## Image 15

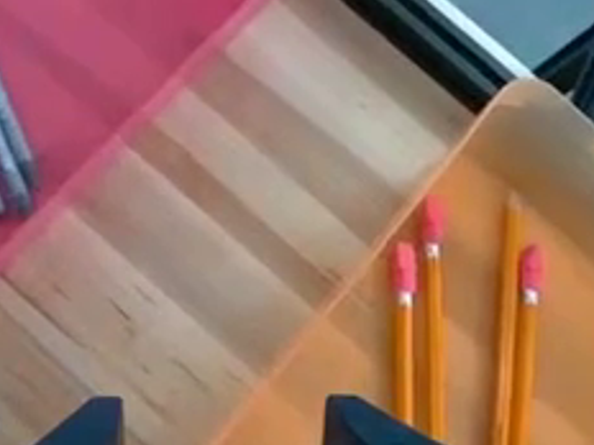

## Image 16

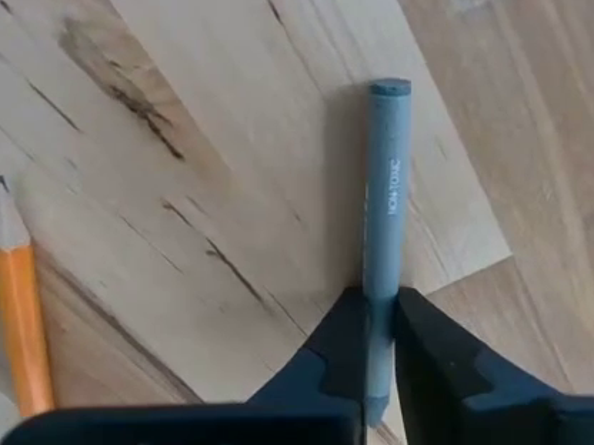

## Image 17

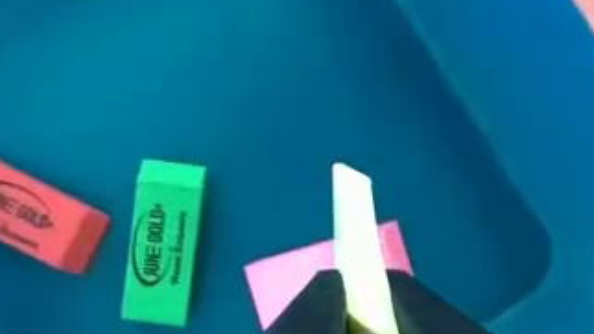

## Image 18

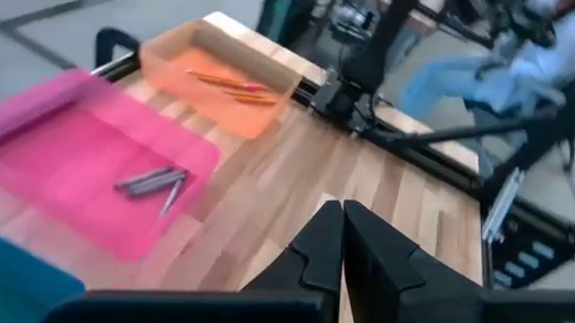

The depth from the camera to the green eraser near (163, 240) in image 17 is 18.2 cm.
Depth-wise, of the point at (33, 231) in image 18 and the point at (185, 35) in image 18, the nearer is the point at (33, 231) in image 18.
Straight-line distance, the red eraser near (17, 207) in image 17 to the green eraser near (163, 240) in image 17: 4.5 cm.
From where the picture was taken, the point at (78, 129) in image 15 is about 39.9 cm away.
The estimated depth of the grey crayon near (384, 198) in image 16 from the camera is 9.1 cm.
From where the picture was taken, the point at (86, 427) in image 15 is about 8.8 cm away.
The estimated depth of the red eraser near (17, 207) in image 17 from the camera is 18.1 cm.
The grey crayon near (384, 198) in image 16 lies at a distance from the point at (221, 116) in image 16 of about 3.6 cm.
